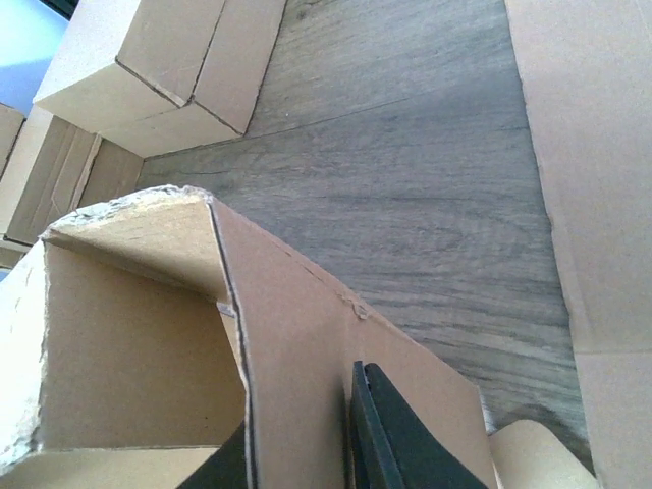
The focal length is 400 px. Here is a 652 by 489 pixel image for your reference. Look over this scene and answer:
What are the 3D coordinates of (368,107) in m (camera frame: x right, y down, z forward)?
(0.034, -0.104, 0.302)

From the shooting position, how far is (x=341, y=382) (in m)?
0.087

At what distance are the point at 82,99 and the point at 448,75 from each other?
12.94 inches

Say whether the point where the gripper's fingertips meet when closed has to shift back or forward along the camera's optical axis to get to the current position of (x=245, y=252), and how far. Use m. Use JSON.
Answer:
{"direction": "back", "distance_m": 0.018}

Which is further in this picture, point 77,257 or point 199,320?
point 199,320

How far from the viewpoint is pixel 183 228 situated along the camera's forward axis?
0.095 meters

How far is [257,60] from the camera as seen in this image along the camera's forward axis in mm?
391

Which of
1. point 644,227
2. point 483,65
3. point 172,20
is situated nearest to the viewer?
point 644,227

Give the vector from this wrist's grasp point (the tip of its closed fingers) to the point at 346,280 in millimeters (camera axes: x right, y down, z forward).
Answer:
(13, -11, 168)

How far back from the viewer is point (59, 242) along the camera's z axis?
0.105 metres

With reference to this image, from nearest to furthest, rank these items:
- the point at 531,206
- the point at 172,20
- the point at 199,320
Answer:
1. the point at 199,320
2. the point at 531,206
3. the point at 172,20

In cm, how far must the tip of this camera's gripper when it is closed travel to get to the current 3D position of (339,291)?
2.5

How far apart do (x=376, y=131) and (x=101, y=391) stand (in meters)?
0.247

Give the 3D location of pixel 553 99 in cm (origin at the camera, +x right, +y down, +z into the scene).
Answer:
(12.8, -8.1, 21.9)

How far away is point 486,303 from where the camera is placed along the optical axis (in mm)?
208

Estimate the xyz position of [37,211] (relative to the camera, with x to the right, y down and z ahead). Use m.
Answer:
(-0.298, -0.034, 0.409)

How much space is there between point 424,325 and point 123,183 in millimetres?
407

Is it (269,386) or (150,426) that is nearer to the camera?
(269,386)

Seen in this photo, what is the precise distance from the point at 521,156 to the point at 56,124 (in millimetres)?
455

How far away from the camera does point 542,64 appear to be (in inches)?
9.05

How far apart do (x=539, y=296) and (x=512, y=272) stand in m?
0.018

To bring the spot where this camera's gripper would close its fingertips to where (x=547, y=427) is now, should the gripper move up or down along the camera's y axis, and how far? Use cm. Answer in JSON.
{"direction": "down", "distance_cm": 4.7}

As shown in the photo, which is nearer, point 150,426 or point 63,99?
point 150,426

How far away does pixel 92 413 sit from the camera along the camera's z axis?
3.37 inches

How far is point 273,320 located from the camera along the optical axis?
0.074 m

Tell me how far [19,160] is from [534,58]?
511 millimetres

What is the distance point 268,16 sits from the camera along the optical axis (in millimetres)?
401
